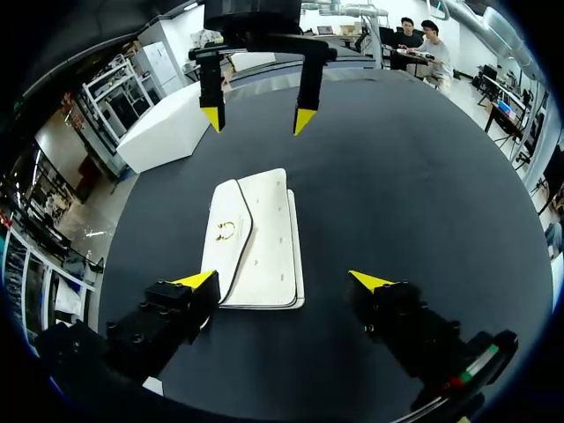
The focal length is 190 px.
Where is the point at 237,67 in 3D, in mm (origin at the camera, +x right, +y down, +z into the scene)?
(-355, -1144, 1147)

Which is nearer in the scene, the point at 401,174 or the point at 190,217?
the point at 401,174

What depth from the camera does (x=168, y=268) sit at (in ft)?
0.99

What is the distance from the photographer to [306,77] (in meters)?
0.16

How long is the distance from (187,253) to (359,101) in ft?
2.10

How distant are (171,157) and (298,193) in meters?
0.44

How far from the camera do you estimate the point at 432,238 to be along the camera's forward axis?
0.751 feet

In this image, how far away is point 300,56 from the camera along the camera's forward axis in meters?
1.12

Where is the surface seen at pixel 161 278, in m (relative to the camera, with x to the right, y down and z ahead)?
(-0.235, 0.133, 0.292)

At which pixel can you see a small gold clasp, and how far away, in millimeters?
[226,231], 251 millimeters

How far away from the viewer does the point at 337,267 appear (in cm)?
24.8

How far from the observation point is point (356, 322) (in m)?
0.20

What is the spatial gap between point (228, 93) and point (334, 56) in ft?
2.85

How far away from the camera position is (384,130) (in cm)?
39.2

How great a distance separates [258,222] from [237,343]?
0.591 feet

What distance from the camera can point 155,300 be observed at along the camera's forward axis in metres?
0.06

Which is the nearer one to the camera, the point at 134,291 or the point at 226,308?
the point at 226,308

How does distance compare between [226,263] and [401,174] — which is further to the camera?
[401,174]
